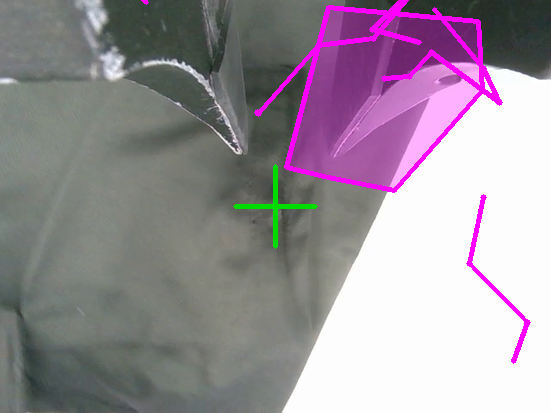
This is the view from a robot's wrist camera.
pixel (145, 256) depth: 182 mm
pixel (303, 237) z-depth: 181 mm
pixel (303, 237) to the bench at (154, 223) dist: 80 mm
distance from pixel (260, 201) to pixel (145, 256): 70 mm
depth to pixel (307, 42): 172 mm
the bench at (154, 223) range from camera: 180 mm
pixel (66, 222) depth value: 179 mm
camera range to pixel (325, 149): 177 mm
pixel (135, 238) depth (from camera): 181 mm
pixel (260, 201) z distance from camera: 179 mm
